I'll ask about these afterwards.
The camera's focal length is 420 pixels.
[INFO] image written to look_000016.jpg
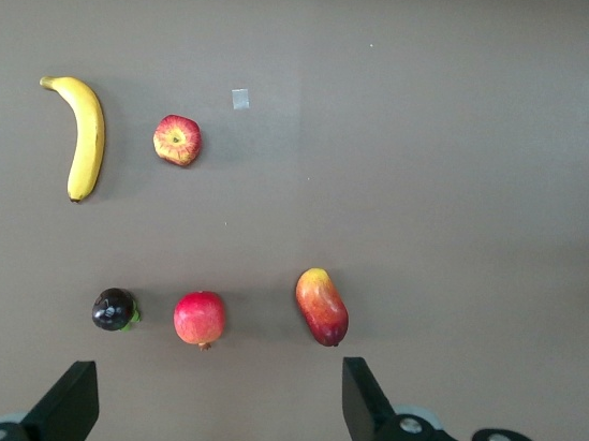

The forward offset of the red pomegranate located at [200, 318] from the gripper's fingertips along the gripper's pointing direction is 0.424 meters.
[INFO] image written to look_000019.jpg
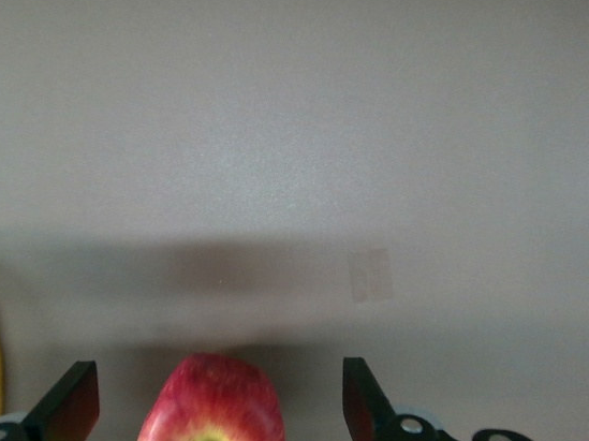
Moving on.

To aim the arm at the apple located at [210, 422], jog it 0.006 meters left and 0.026 meters down.
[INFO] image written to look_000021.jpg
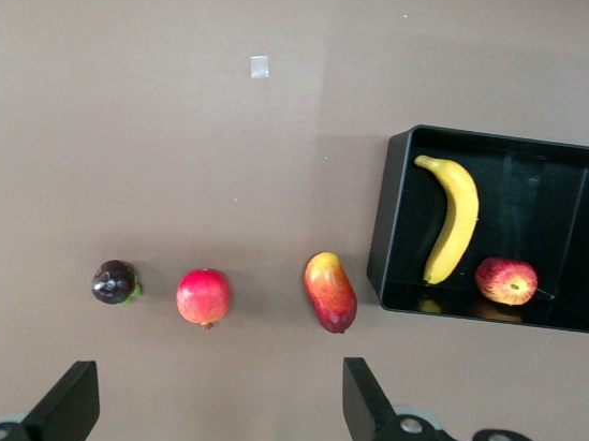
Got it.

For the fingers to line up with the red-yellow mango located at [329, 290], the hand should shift 0.123 meters right.
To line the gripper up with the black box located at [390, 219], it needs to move 0.195 meters right.
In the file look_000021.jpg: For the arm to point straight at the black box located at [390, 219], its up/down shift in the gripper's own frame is 0.019 meters up.
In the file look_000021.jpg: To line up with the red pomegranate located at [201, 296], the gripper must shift left.
